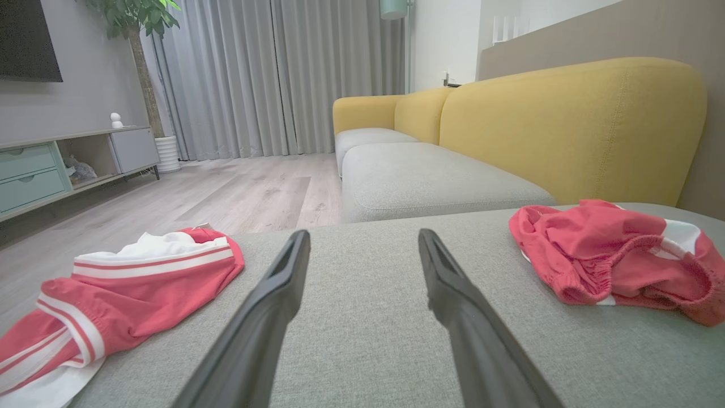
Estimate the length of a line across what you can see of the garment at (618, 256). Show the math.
Real size ~ 9.2 cm
Edge pixels: (611, 304), (626, 210)
Size in the image = sqrt((626 - 611)**2 + (304 - 210)**2) = 95 px
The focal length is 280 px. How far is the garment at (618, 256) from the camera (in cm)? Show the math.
Distance = focal length * real size / size in the image = 280 * 9.2 / 95 = 27.1 cm
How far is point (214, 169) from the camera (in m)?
2.91
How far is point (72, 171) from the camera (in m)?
1.83
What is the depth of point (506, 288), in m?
0.29
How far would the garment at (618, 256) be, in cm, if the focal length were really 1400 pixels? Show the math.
Distance = focal length * real size / size in the image = 1400 * 9.2 / 95 = 135.6 cm
